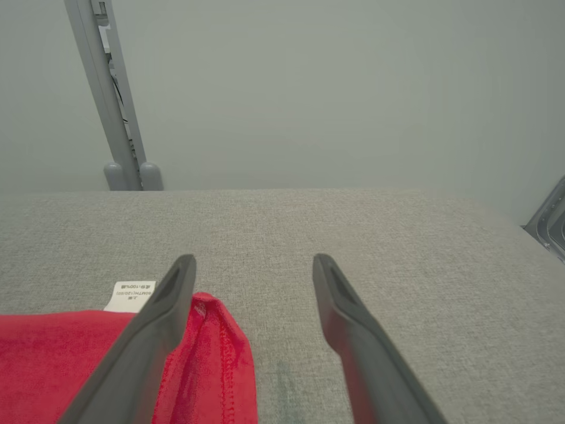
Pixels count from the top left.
Depth of the point at (284, 183) from the viewer?
Roughly 63.3 centimetres.
The point at (563, 134) vs the point at (264, 381), which is nearer the lens?
The point at (264, 381), by the look of it.
What is the depth value of the point at (114, 33)?
Approximately 43.8 centimetres.
Camera-wise, the point at (411, 124) or the point at (301, 362), which is closer?
The point at (301, 362), it seems.
What distance is the point at (47, 301) from the camera at?
15.9 centimetres, roughly.
